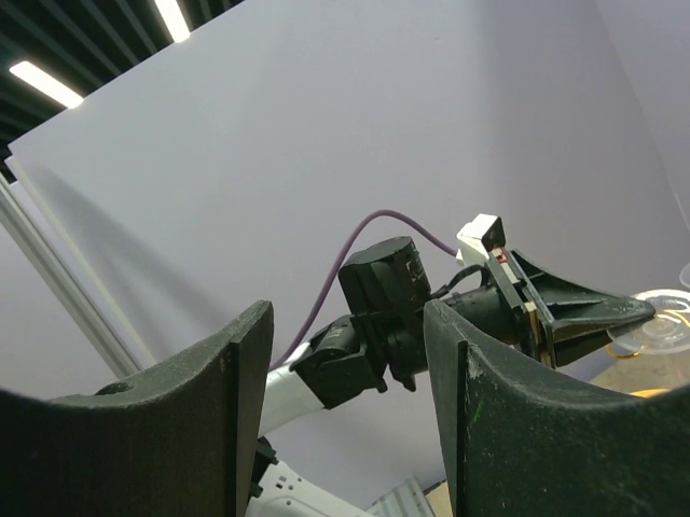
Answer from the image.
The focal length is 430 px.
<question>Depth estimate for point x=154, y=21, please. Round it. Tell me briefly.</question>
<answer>Point x=154, y=21 has a depth from the camera of 2.67 m.</answer>
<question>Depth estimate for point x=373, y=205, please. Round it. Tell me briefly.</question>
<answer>Point x=373, y=205 has a depth from the camera of 0.77 m.</answer>
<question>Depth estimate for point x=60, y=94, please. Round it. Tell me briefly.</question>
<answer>Point x=60, y=94 has a depth from the camera of 2.72 m.</answer>
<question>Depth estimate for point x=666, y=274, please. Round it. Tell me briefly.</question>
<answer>Point x=666, y=274 has a depth from the camera of 0.85 m.</answer>
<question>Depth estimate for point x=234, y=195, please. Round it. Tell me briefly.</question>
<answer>Point x=234, y=195 has a depth from the camera of 0.75 m.</answer>
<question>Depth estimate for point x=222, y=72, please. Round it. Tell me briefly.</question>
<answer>Point x=222, y=72 has a depth from the camera of 0.73 m.</answer>
